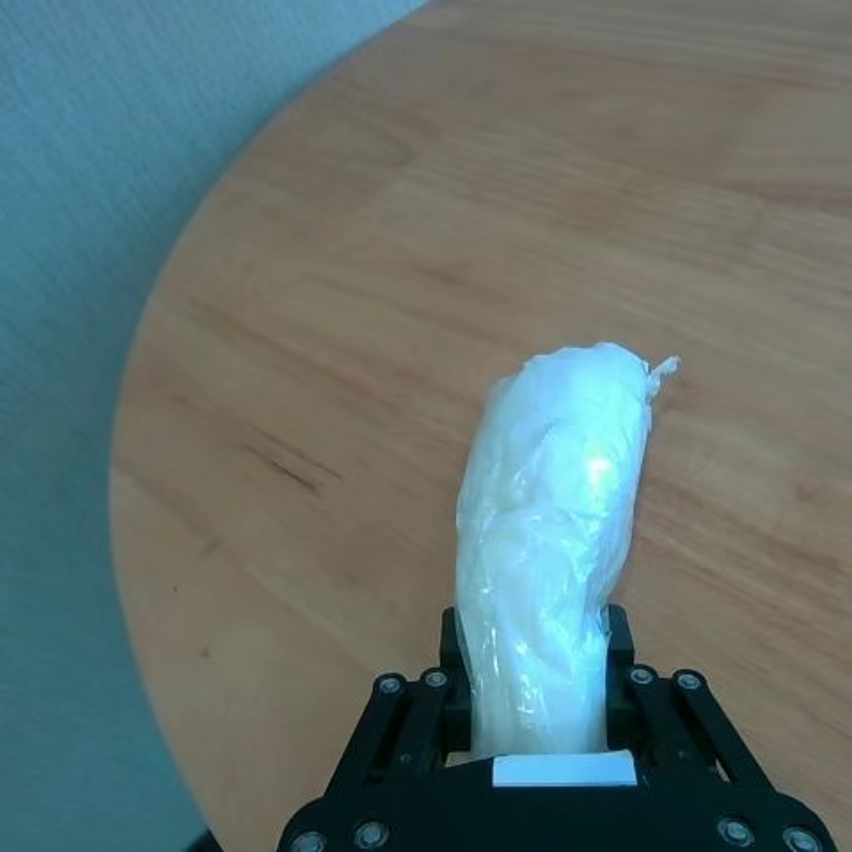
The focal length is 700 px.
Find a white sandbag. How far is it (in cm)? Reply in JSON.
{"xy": [544, 513], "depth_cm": 16.2}
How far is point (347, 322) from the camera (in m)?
0.284
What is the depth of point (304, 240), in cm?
32.2
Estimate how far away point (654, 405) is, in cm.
23.1
